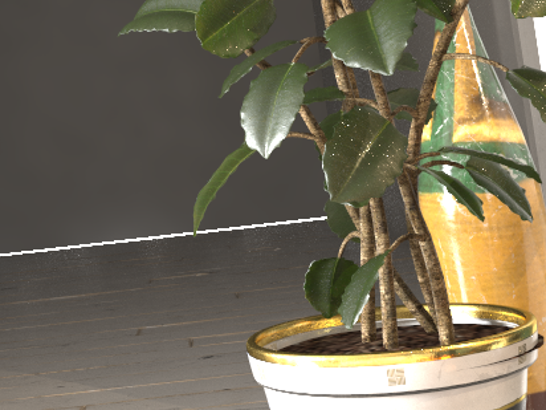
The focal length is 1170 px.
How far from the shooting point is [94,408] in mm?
2681

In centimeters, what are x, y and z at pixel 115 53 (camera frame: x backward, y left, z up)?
(-785, 106, 101)

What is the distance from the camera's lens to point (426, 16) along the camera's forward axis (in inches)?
176

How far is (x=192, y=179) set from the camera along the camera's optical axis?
7925 mm

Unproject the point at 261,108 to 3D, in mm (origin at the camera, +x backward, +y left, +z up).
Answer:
(-1411, 13, 115)

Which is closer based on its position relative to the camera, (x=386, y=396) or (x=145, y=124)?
(x=386, y=396)

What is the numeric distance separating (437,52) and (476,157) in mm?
189

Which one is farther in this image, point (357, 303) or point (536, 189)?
point (536, 189)

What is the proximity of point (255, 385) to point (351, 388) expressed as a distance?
139cm

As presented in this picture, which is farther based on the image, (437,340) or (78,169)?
(78,169)

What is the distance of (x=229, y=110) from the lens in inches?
312

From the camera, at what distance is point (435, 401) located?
139 cm

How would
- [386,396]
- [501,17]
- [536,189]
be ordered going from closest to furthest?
[386,396] → [536,189] → [501,17]

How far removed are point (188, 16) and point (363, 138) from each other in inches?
14.3

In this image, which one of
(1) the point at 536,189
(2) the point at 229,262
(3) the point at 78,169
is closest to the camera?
(1) the point at 536,189

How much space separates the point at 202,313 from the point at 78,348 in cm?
57

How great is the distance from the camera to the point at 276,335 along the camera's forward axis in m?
1.63

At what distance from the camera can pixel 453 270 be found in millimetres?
2084

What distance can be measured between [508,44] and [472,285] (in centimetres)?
164

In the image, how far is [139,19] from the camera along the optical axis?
1.66 m

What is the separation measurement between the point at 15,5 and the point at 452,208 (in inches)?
245

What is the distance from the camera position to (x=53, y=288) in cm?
530

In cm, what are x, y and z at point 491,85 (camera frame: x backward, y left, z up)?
(-209, -38, 21)
